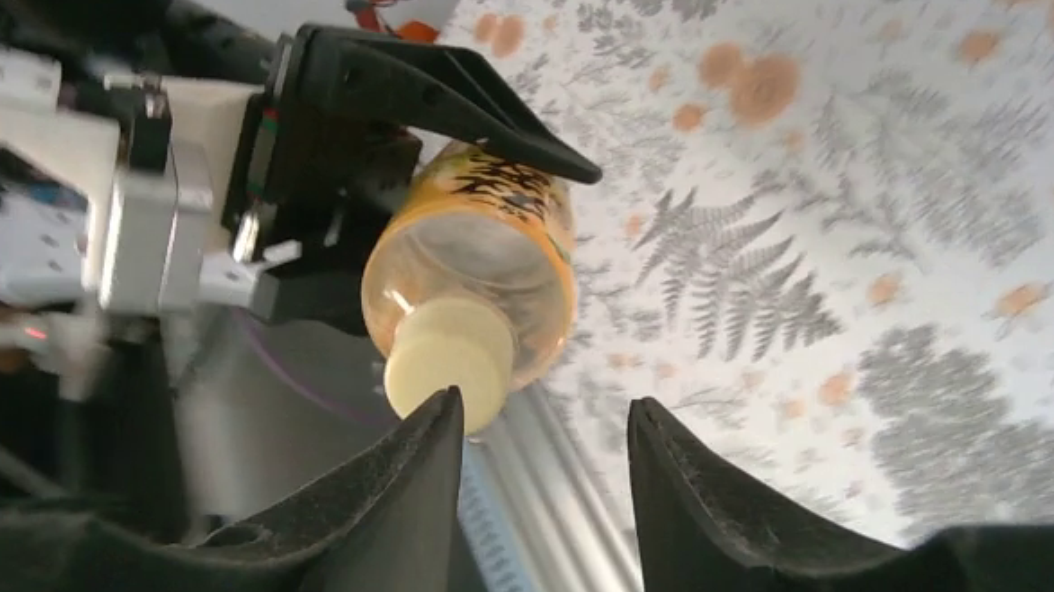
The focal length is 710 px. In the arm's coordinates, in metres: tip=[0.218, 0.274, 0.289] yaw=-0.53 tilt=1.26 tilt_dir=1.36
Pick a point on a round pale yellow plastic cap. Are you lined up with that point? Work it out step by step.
Round pale yellow plastic cap: at (454, 342)
Where the gripper would land, going straight down: (943, 462)
Offset right in the image: about -0.022 m
Offset up in the image: about 0.016 m
Image right, in the arm's axes = (cos(yaw), sin(yaw)) = (cos(-0.53), sin(-0.53)) = (0.863, -0.506)
Image up, in the arm's axes = (-sin(yaw), cos(yaw)) = (0.506, 0.863)
Move = offset right * image right + offset up * image up = -0.022 * (0.863, -0.506) + 0.016 * (0.506, 0.863) = (-0.011, 0.025) m
Target = tip + move = (0.218, 0.274) + (-0.011, 0.025) = (0.207, 0.299) m
Distance to move = sqrt((-0.011)^2 + 0.025^2) = 0.027 m
Lined up (within 0.02 m)? 0.027 >= 0.02, so no
